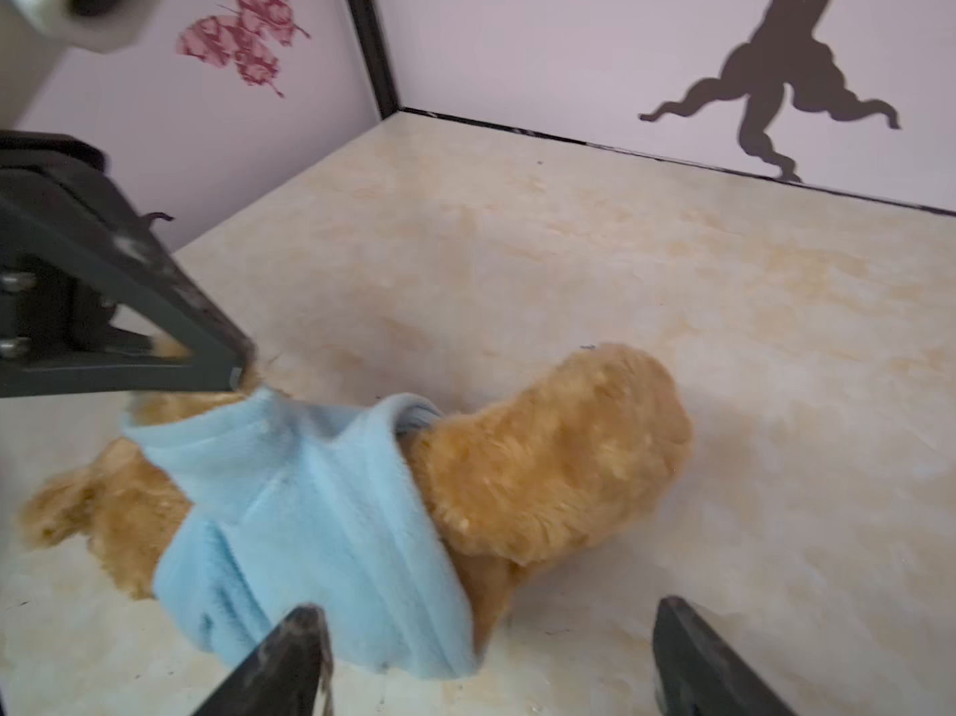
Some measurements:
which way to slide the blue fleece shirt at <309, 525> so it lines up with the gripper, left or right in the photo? right
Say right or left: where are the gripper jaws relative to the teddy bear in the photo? right
